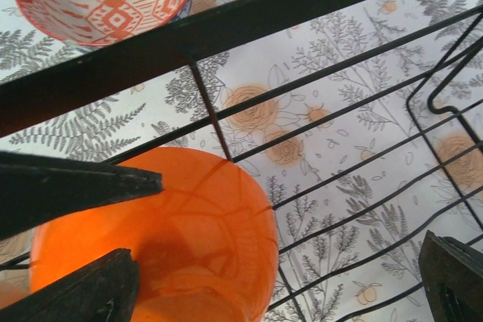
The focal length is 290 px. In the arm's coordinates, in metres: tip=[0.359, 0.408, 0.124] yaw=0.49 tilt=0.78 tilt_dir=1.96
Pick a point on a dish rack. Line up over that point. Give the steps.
Dish rack: at (185, 41)
Where the gripper would land: (271, 264)
Gap right in the image ≈ -0.028 m
Gap up in the image ≈ 0.054 m
Image right, in the arm's axes = (cos(yaw), sin(yaw)) = (cos(0.49), sin(0.49)) = (0.882, 0.471)
Image up, in the arm's axes = (-sin(yaw), cos(yaw)) = (-0.471, 0.882)
Move = gap right × image right + gap up × image up = -0.028 × (0.882, 0.471) + 0.054 × (-0.471, 0.882) = (-0.050, 0.034) m
New position = tip + move = (0.359, 0.408) + (-0.050, 0.034) = (0.309, 0.442) m
Length of the move = √((-0.050)² + 0.034²) = 0.060 m
Lined up already (within 0.02 m)? 0.060 ≥ 0.02, so no
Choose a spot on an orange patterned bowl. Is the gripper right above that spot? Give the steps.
Orange patterned bowl: at (95, 20)
Where the gripper would land: (271, 264)
Gap right in the image ≈ -0.140 m
Gap up in the image ≈ 0.184 m
Image right, in the arm's axes = (cos(yaw), sin(yaw)) = (cos(0.49), sin(0.49)) = (0.882, 0.471)
Image up, in the arm's axes = (-sin(yaw), cos(yaw)) = (-0.471, 0.882)
Move = gap right × image right + gap up × image up = -0.140 × (0.882, 0.471) + 0.184 × (-0.471, 0.882) = (-0.210, 0.096) m
New position = tip + move = (0.359, 0.408) + (-0.210, 0.096) = (0.149, 0.504) m
Length of the move = √((-0.210)² + 0.096²) = 0.231 m
Lined up (within 0.02 m)? 0.231 ≥ 0.02, so no
